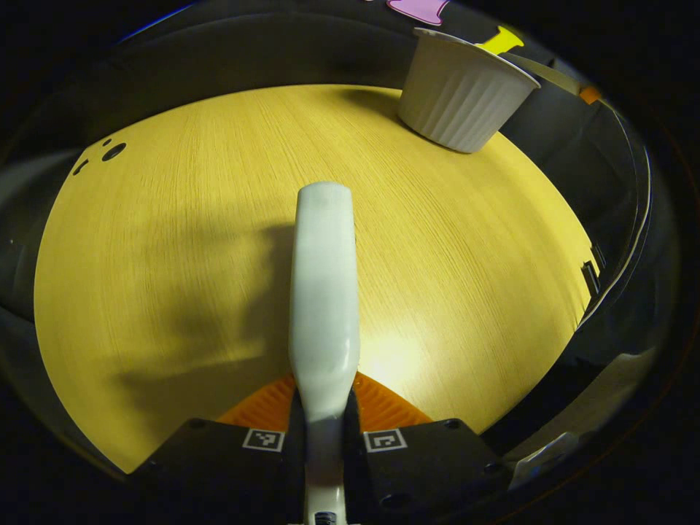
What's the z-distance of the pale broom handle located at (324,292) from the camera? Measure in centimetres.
11.4 centimetres.
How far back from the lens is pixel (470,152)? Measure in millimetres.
Looks like 319 millimetres.
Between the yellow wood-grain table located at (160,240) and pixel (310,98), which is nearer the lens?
The yellow wood-grain table located at (160,240) sits closer.
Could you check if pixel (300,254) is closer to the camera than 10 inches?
yes
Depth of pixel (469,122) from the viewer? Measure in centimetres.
Roughly 25.2 centimetres.
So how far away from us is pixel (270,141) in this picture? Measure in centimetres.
22.6 centimetres, roughly.
